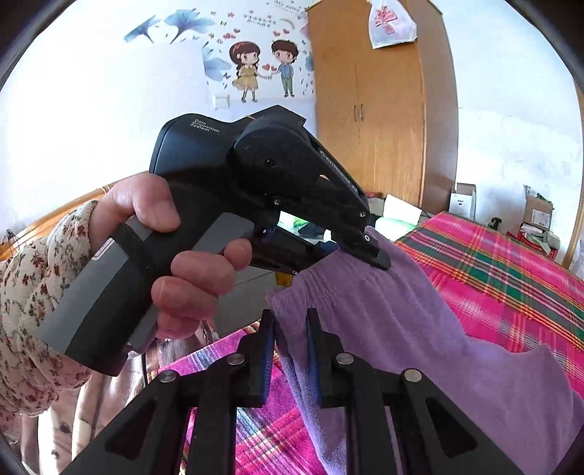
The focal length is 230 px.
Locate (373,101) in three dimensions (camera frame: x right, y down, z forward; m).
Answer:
(0.439, -0.812, 0.917)

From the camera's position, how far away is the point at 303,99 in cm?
126.2

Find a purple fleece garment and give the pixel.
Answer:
(420, 328)

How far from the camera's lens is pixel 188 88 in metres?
0.904

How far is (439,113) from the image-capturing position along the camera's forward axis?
78.6 centimetres

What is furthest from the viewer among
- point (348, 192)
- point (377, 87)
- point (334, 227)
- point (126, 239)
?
point (377, 87)

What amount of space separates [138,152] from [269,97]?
0.859m

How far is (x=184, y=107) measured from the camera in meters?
0.949

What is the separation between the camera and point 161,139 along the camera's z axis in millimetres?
88

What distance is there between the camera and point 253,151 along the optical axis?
100mm

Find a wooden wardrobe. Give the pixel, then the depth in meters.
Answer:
(383, 102), 0.872 meters

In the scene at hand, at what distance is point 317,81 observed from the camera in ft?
3.864

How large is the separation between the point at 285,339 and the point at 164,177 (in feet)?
0.365

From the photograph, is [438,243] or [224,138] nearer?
[224,138]

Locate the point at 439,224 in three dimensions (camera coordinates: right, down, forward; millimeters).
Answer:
(354, -74, 444)

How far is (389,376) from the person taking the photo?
7.1 cm

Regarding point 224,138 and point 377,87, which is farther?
point 377,87

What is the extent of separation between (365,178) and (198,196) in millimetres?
1260

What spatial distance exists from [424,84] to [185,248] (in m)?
1.157
